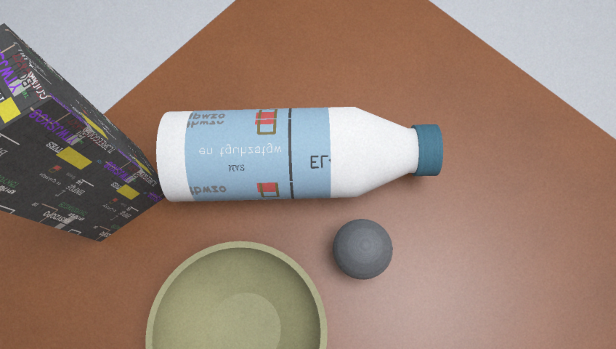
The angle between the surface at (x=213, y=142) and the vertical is 86 degrees.
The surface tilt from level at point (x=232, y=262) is 52 degrees.
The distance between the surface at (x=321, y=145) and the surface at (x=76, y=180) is 11.9cm.
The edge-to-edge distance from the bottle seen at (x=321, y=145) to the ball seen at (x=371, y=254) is 1.3cm.
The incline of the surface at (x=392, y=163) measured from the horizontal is 47 degrees.
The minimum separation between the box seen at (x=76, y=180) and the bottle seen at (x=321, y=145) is 0.7cm.
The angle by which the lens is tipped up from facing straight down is 17 degrees.
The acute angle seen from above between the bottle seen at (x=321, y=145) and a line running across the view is 1 degree.
